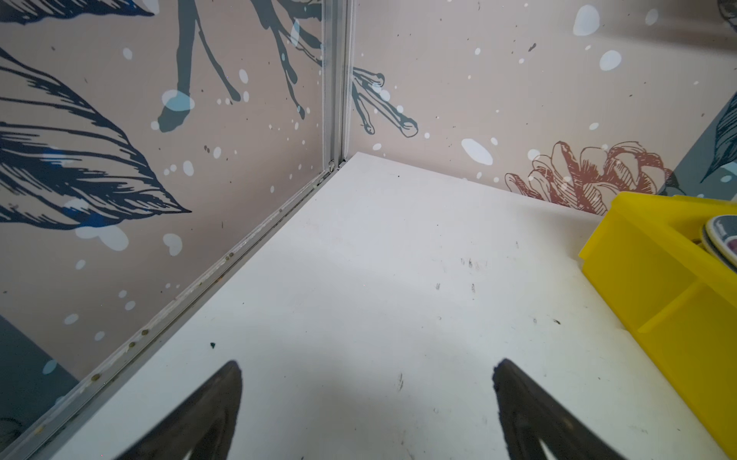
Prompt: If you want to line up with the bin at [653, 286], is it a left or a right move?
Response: Right.

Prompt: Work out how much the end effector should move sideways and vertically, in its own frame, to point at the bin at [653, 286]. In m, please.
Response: Right by 0.266 meters and down by 0.066 meters.

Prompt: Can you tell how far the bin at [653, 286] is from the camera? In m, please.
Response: 0.237 meters.

